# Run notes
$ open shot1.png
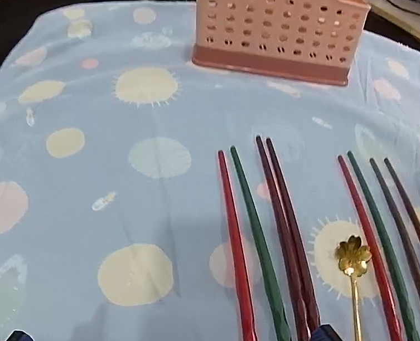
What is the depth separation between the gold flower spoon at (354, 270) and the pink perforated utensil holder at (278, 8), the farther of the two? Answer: 11.0 cm
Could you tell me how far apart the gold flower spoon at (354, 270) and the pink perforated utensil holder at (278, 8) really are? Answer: 25.9 cm
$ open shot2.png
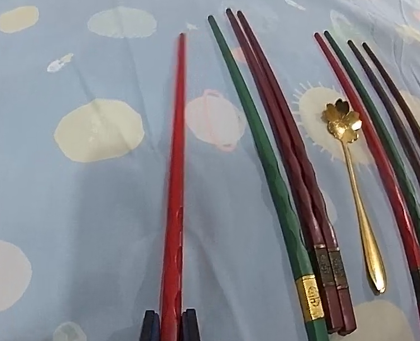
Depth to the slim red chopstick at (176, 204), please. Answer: 15.2 cm
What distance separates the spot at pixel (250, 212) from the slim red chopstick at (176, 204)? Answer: 3.5 cm
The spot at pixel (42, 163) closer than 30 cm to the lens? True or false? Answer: true
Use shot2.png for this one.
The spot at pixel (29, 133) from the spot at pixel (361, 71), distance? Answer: 24.5 cm
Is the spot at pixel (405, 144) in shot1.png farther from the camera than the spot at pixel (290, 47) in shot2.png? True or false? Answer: true
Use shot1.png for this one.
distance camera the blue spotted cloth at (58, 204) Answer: 22.6 cm
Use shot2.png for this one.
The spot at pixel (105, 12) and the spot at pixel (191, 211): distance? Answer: 17.4 cm
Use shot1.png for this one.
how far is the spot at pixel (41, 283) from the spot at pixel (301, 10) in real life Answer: 33.9 cm
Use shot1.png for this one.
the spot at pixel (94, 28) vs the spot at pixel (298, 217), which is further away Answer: the spot at pixel (94, 28)
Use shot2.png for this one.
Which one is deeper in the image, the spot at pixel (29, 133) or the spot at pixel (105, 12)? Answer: the spot at pixel (105, 12)
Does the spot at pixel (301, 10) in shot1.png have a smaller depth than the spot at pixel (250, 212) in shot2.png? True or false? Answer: false
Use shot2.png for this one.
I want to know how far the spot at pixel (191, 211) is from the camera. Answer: 15.4 cm
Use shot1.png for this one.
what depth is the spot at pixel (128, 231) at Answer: 21.8 cm
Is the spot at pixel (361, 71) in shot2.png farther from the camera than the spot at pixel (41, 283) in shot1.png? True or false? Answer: true
